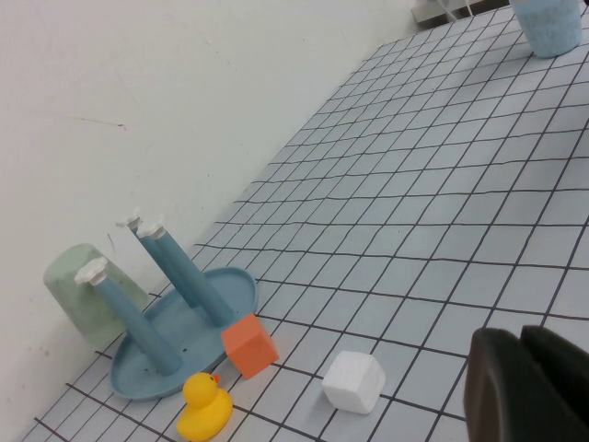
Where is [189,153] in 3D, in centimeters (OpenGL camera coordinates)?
(-15.8, 10.7, -81.9)

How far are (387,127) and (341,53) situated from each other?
1.030 feet

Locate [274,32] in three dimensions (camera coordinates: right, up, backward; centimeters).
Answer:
(-3.8, 32.5, -94.5)

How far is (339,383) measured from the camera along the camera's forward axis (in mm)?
413

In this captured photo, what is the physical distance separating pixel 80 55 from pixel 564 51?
24.24 inches

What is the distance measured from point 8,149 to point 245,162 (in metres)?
0.361

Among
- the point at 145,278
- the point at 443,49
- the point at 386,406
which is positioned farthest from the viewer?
the point at 443,49

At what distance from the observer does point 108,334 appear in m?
0.578

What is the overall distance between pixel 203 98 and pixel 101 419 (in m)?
0.468

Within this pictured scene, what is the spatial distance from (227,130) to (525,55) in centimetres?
44.6

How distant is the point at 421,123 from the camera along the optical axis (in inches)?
30.86

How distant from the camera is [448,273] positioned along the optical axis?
1.614 feet

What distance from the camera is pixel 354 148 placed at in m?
0.831

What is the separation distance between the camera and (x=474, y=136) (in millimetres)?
676

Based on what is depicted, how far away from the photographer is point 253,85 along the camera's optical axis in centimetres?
91.2

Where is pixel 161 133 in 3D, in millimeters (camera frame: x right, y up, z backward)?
(-189, 130, -783)

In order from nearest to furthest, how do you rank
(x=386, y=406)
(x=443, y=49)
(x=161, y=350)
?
(x=386, y=406), (x=161, y=350), (x=443, y=49)

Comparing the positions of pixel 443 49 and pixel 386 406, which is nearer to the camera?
pixel 386 406

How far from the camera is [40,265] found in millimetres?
665

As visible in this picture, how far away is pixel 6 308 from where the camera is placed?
2.101ft

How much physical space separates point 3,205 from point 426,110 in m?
0.564

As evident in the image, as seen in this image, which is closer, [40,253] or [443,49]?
[40,253]

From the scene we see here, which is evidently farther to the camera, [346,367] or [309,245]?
[309,245]
